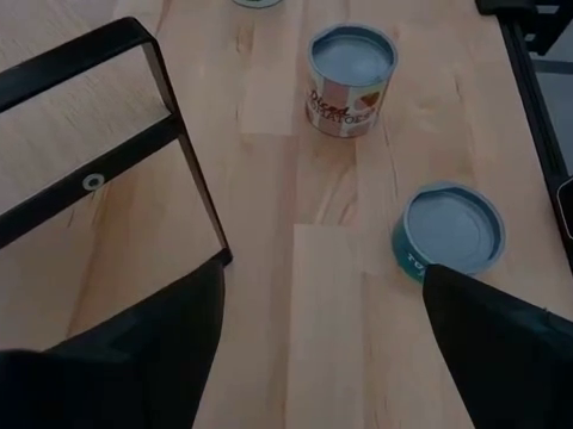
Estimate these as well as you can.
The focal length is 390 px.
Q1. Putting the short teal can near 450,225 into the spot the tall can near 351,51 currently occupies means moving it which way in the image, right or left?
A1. left

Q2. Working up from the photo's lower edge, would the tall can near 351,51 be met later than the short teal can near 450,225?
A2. yes

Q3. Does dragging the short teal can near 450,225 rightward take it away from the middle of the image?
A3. yes

